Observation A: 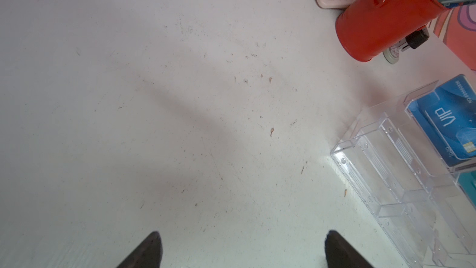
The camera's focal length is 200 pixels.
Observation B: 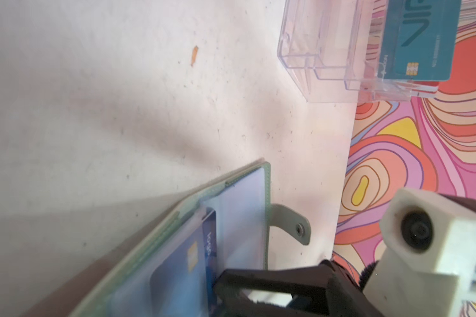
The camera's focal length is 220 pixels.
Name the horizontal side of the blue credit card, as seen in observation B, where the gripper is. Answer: left
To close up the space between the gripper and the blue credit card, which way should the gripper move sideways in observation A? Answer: right
